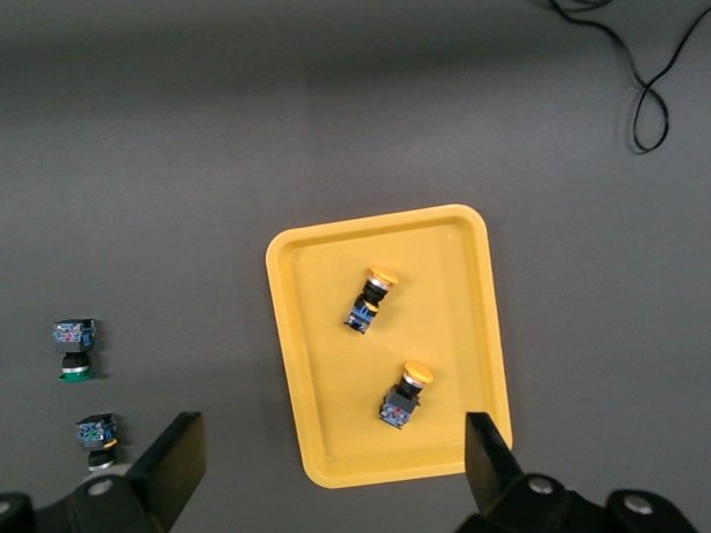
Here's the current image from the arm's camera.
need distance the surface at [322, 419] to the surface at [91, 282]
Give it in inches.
Approximately 13.9 inches.
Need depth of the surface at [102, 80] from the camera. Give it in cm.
Approximately 55.1 centimetres.
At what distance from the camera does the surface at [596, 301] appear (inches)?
Approximately 21.7 inches.
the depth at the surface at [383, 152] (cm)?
Approximately 54.4 centimetres.
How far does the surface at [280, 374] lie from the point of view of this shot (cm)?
Approximately 58.3 centimetres.
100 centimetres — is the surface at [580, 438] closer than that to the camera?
Yep.
